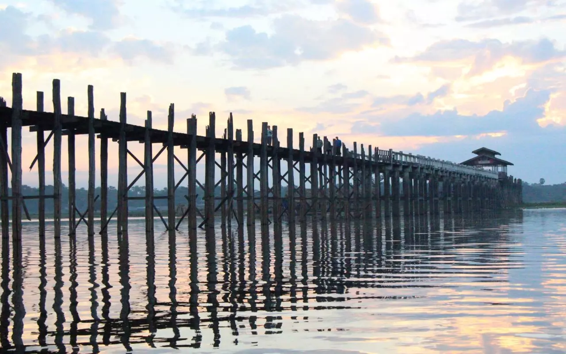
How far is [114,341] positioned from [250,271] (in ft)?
19.2

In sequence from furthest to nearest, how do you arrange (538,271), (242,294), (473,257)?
(473,257)
(538,271)
(242,294)

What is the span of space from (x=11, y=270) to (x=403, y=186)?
4036cm

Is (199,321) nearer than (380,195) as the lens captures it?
Yes

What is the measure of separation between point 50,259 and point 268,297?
7.67 metres

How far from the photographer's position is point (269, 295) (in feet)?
31.2

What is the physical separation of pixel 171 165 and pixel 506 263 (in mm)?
15451

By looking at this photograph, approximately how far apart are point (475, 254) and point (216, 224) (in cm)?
2693

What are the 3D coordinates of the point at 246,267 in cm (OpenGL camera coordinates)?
(-62, -154, -1341)

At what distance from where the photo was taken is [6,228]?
66.9ft

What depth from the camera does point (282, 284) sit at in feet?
34.9

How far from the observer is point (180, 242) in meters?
21.7

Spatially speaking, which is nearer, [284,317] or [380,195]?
[284,317]

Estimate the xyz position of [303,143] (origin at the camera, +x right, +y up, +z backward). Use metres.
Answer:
(0.96, 1.61, -37.31)

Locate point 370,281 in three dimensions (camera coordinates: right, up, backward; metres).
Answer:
(1.23, -1.47, -10.98)

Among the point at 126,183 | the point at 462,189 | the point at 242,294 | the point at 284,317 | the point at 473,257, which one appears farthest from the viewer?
the point at 462,189

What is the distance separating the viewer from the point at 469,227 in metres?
30.7

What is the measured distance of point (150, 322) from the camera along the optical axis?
767 cm

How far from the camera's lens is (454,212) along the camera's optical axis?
65.6 m

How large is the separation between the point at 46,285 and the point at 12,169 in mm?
9421

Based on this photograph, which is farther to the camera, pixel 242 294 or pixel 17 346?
pixel 242 294

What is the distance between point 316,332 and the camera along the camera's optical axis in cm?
709

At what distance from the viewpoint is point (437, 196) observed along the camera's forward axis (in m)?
60.6
